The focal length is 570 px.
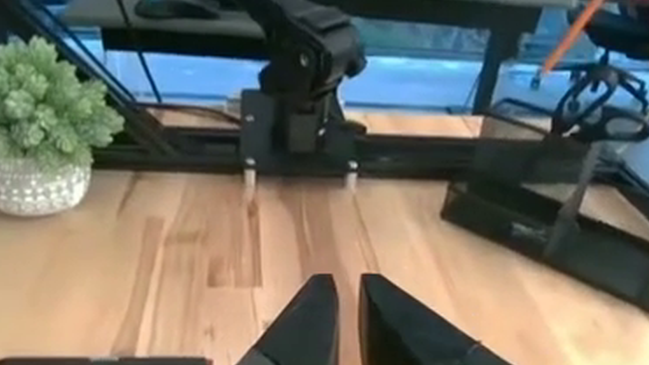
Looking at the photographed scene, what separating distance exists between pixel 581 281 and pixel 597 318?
0.046 metres

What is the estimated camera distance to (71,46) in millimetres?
522

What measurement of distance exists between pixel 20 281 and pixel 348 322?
24.9 cm

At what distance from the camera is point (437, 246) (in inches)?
20.47

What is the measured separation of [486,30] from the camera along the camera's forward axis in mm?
875

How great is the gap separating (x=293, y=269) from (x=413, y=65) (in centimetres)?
286.2

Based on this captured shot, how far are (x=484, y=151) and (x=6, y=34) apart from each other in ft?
1.525

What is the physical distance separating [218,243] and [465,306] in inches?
8.32

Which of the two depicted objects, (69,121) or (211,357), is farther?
(69,121)

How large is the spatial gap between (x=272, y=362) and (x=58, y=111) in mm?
443

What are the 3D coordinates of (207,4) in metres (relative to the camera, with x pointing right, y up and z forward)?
(-0.177, 0.268, 0.856)

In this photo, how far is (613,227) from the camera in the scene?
0.556m

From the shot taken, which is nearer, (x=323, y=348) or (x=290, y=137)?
(x=323, y=348)

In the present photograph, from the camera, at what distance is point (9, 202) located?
0.464 m

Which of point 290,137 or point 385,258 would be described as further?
point 290,137

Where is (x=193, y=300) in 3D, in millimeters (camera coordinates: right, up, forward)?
(-99, -89, 422)

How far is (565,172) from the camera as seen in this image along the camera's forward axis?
21.34 inches

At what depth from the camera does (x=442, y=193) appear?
606mm

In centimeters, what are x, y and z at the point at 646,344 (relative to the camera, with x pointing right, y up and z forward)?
(24.3, -12.3, 43.6)

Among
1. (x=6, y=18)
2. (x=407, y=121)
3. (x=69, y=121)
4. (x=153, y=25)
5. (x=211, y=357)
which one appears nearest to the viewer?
(x=211, y=357)

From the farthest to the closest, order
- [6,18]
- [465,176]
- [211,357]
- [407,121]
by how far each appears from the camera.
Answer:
[407,121], [465,176], [6,18], [211,357]

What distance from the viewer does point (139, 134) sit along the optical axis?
0.560m

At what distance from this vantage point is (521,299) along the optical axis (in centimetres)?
46.7
